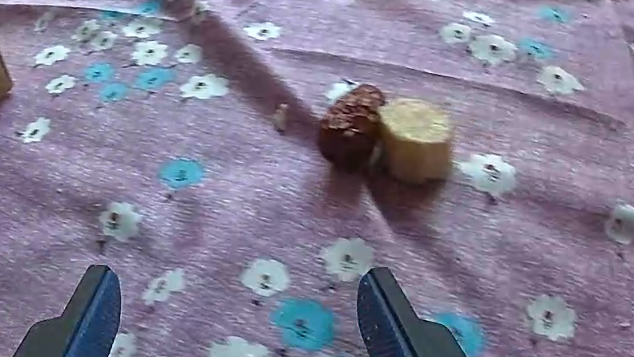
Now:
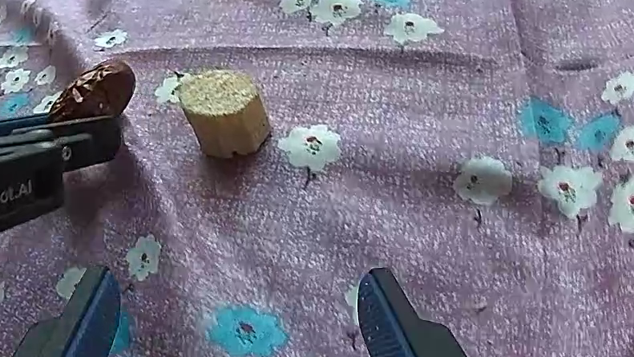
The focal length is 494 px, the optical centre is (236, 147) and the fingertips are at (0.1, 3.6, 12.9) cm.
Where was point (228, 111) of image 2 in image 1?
[434, 140]
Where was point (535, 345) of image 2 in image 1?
out of view
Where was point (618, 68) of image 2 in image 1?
out of view
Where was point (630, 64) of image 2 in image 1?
out of view
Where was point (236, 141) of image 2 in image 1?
[437, 166]
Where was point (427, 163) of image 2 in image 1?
[586, 203]
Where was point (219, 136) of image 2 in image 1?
[422, 160]
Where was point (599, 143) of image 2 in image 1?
out of view
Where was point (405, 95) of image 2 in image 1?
[560, 140]
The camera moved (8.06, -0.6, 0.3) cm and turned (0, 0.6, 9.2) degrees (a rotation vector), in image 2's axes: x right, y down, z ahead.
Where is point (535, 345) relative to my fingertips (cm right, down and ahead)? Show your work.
Match in image 1: out of view, so can't triangulate
Depth by eye ≈ 11.3 cm
Right of the camera ≈ 8.5 cm
Down from the camera ≈ 5.6 cm
From the fingertips = (right, down, depth) - fingertips = (8.5, 5.6, 11.3) - (0.1, 3.6, 12.9) = (8.4, 2.0, -1.6) cm
Is that point where the fingertips would close? no
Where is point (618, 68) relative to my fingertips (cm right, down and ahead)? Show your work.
Match in image 1: out of view, so can't triangulate
Depth by eye ≈ 16.3 cm
Right of the camera ≈ 16.4 cm
Down from the camera ≈ -3.4 cm
From the fingertips = (right, down, depth) - fingertips = (16.4, -3.4, 16.3) - (0.1, 3.6, 12.9) = (16.3, -7.0, 3.4) cm
Is that point where the fingertips would close? no
